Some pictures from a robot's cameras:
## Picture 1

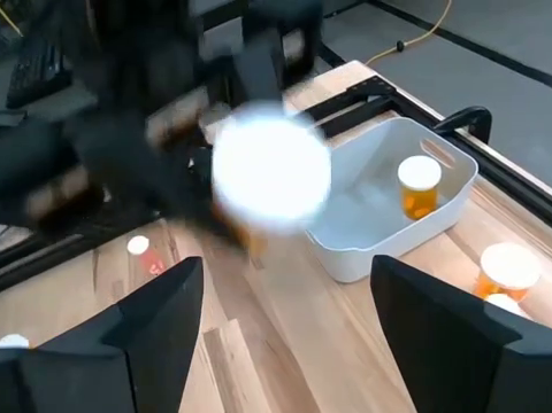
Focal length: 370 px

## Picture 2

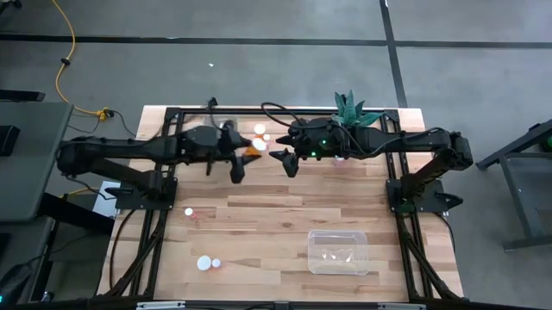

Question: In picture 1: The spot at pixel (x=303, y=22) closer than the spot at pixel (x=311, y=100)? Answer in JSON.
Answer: {"estimate": true}

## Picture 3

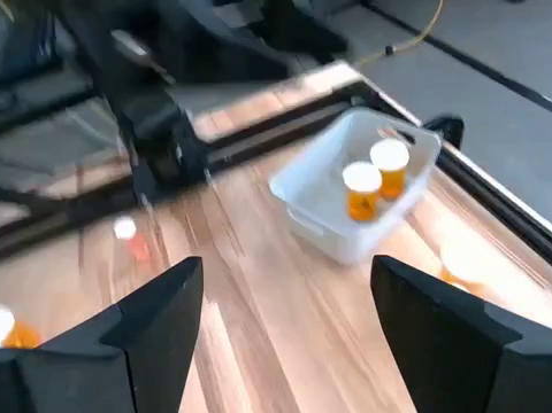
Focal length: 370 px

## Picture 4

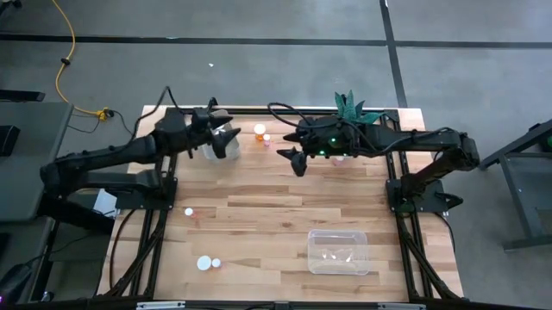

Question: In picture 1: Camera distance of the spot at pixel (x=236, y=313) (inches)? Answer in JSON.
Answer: {"estimate_in": 17.3}

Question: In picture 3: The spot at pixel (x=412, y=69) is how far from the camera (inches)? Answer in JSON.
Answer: {"estimate_in": 88.4}

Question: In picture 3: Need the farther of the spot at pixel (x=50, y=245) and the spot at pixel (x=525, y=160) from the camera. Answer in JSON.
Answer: {"estimate": "spot at pixel (x=525, y=160)"}

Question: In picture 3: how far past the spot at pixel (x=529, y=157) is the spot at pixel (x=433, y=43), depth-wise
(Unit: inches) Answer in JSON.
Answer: {"estimate_in": 29.8}

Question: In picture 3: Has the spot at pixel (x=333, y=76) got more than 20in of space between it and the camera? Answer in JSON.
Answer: {"estimate": true}

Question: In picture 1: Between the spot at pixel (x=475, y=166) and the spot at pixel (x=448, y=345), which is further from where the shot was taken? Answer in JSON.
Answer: {"estimate": "spot at pixel (x=475, y=166)"}

